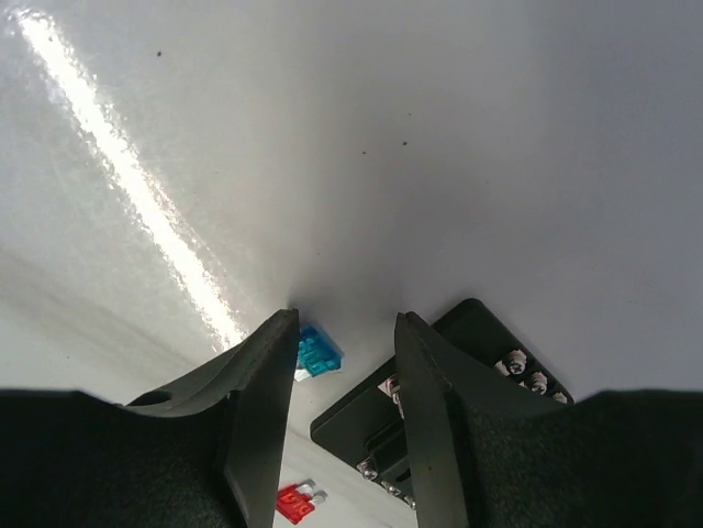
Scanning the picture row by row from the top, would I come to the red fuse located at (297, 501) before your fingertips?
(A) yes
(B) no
B
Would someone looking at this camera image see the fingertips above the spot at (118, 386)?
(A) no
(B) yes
B
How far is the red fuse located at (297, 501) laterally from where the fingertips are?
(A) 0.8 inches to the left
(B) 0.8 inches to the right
A
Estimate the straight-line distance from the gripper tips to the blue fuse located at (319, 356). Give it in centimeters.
1.6 centimeters
